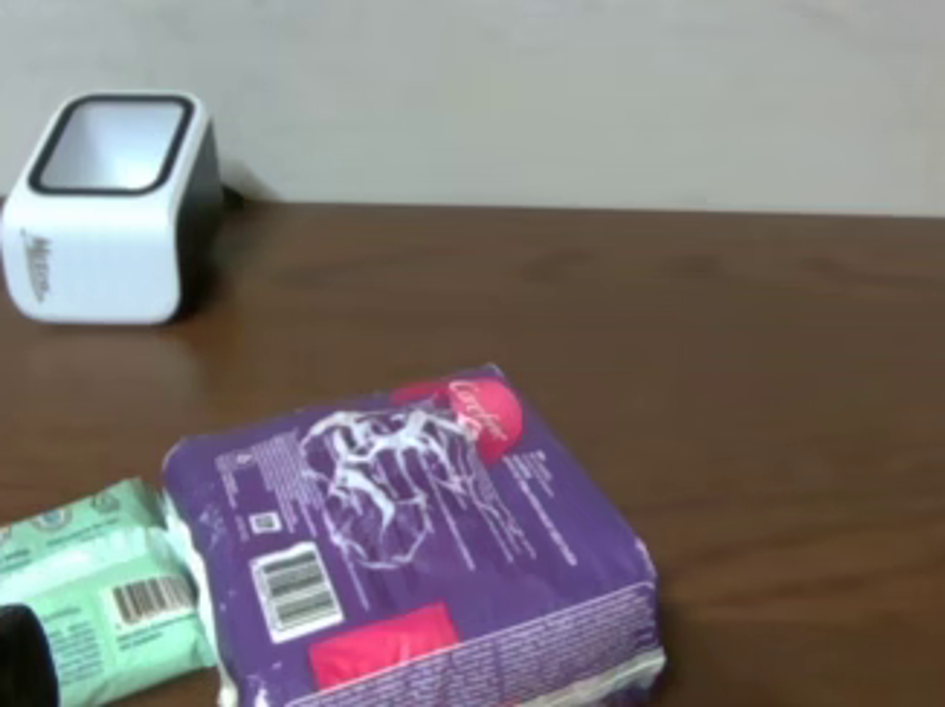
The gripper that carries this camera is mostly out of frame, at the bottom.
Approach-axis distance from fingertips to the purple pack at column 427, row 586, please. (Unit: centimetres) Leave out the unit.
12.1
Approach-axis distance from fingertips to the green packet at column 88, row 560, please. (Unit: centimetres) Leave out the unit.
16.0
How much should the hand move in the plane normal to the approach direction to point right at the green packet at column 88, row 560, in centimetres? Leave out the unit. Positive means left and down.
[13.0, 10.5]
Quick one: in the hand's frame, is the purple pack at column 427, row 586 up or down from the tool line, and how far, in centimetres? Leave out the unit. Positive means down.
8.4
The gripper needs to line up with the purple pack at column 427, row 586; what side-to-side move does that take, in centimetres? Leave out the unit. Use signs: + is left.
2.3
